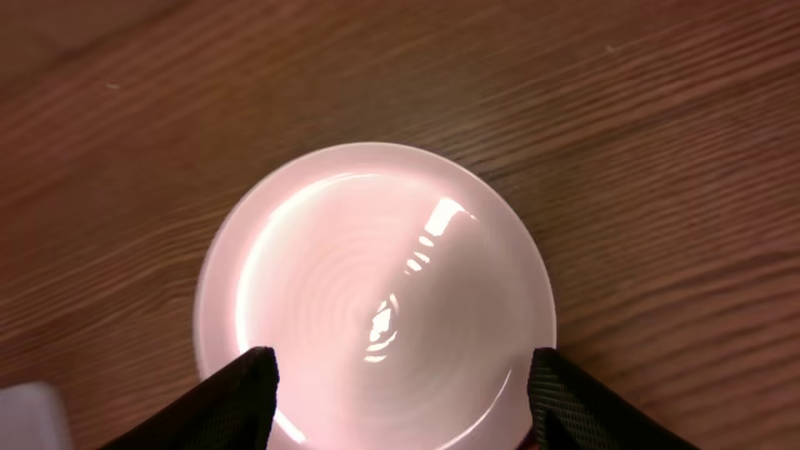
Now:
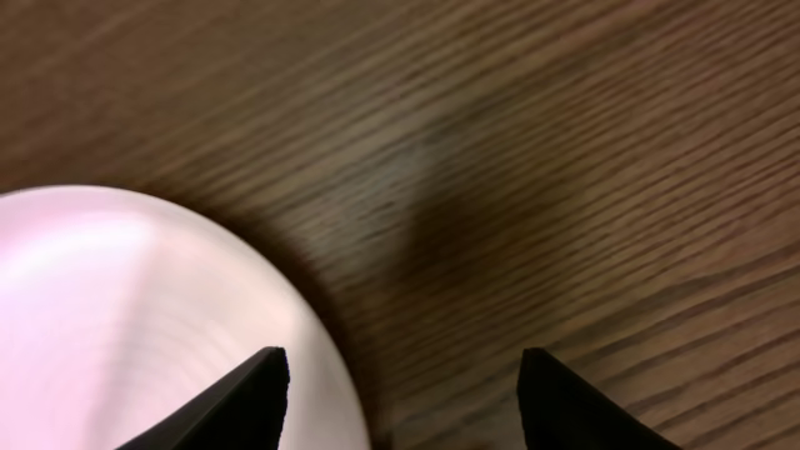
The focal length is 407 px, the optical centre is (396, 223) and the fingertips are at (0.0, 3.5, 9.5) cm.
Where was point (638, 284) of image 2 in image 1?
[736, 251]
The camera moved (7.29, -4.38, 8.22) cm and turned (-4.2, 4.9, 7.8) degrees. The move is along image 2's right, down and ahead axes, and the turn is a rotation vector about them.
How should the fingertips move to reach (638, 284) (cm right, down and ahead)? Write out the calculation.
Match in image 1: (736, 251)
Lens distortion: small
With the camera's turn undone = (736, 251) rotated by (4.2, -4.9, -7.8) degrees = (680, 179)
Parallax in y = 179 - 284 = -105 px
Pixels from centre = 179 - 223 = -44 px
Depth = (focal length · move down - pixels from centre · move ahead) / parallax = (407 · (-4.38) - (-44) · 8.22) / (-105) = (-1782.66 - (-361.68)) / (-105) = -1420.98 / (-105) = 13.5 cm
Right of the camera = (x - centre x) · depth / focal length = (638 - 396) · 13.5 / 407 = 8.0 cm
Down from the camera = (y - centre y) · depth / focal length = (284 - 223) · 13.5 / 407 = 2.0 cm
From the fingertips = (right, down, depth) - fingertips = (8.0, 2.0, 13.5) - (0.0, 3.5, 9.5) = (8.0, -1.5, 4.0) cm
Between the fingers? no
